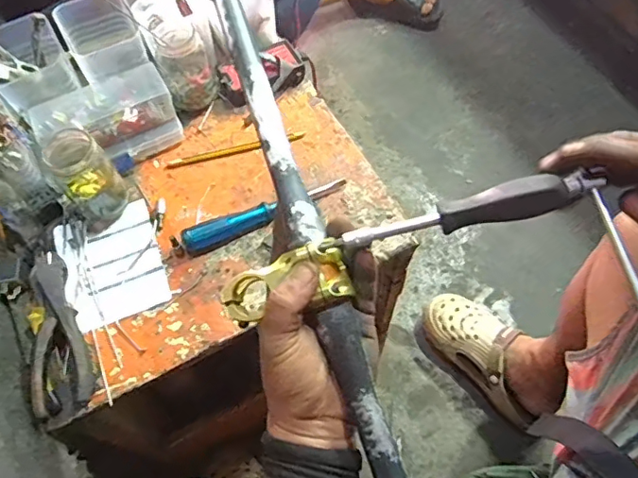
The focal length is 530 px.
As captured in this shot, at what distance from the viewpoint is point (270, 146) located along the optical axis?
0.41 metres

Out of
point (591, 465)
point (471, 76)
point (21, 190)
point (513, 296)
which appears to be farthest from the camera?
point (471, 76)

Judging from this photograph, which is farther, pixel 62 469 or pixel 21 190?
pixel 21 190

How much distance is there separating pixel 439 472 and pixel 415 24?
1112 mm

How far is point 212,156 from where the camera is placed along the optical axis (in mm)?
672

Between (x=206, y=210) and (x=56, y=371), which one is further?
(x=206, y=210)

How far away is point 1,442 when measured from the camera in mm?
456

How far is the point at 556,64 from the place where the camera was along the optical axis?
4.612 ft

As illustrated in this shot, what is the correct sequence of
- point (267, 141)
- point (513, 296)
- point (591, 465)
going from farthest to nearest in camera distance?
point (513, 296) → point (591, 465) → point (267, 141)

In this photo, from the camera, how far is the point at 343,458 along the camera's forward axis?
1.248 ft

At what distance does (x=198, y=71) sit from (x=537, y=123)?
972 mm

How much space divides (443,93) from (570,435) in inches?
38.70

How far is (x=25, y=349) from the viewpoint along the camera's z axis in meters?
0.56

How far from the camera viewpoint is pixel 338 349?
14.82 inches

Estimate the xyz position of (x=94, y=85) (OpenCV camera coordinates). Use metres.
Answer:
(-0.281, -0.192, 0.668)

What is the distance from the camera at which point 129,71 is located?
0.68 metres

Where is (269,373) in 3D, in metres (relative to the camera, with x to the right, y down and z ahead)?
(-0.034, 0.093, 0.369)

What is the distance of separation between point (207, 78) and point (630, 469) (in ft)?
2.04

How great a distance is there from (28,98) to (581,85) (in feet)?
4.20

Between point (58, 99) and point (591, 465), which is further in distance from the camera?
point (58, 99)

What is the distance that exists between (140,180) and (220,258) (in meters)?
0.15

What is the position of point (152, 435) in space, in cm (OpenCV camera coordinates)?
(-24.4, 28.9, 78.5)

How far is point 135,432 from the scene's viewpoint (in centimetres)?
73.2
